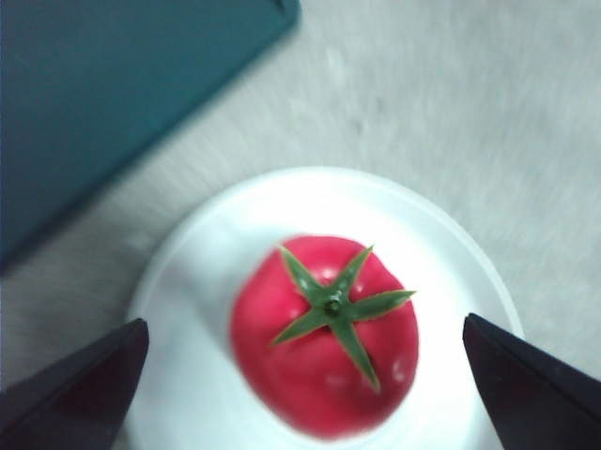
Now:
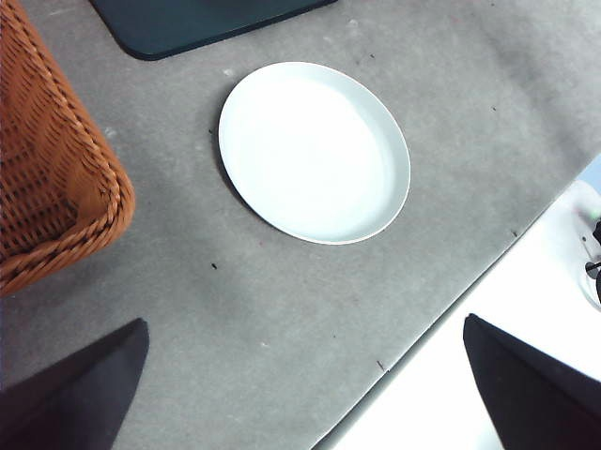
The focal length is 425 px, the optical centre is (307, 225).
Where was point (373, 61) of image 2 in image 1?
[383, 112]
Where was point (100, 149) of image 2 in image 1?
out of view
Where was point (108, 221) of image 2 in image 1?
out of view
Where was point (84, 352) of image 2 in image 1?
on the gripper
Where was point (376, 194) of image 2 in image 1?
[465, 385]
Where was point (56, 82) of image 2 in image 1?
out of view
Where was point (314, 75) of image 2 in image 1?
[287, 190]
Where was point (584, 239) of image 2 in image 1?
out of view
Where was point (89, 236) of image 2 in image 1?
out of view
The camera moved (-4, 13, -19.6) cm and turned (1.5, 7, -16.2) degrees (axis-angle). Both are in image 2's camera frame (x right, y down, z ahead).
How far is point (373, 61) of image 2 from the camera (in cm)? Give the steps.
Same point in image 1: (383, 112)
Lens distortion: small
With the camera's turn undone = (383, 112) rotated by (-1.5, -7, 16.2) degrees = (357, 143)
Disparity in y = 143 - 61 = 82 px
Pixels from centre = 143 - 225 = -82 px
Depth = (focal length * move down - pixels from centre * move ahead) / disparity = (425 * 13 - (-82) * (-19.6)) / 82 = (5525 - 1607.2) / 82 = 3917.8 / 82 = 47.8 cm
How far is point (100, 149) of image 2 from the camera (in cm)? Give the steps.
Same point in image 1: out of view, so can't triangulate
Depth by eye ~ 27.2 cm
